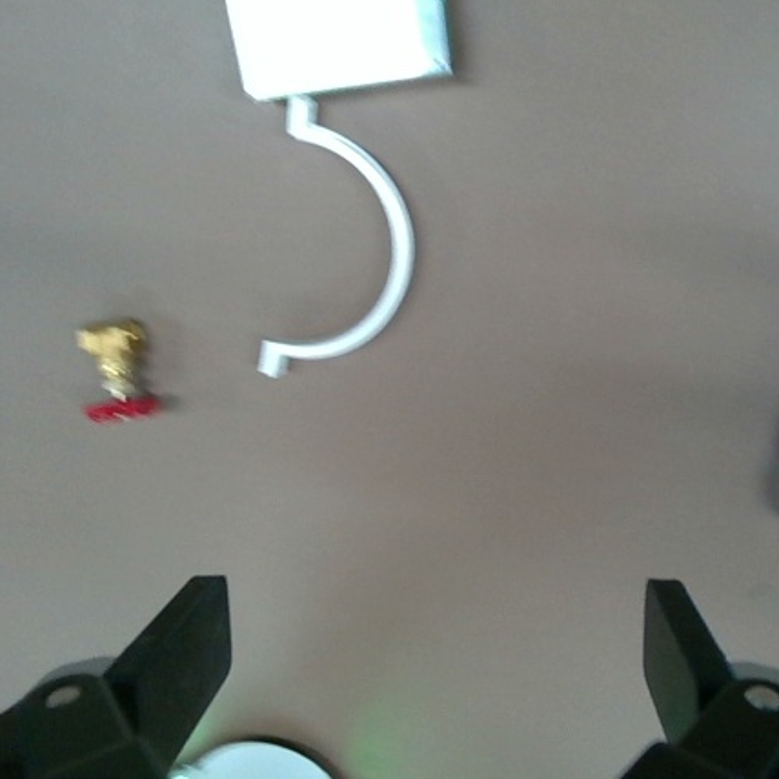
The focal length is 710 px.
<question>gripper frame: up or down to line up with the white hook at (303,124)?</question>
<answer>up</answer>
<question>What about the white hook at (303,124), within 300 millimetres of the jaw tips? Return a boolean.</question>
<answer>false</answer>
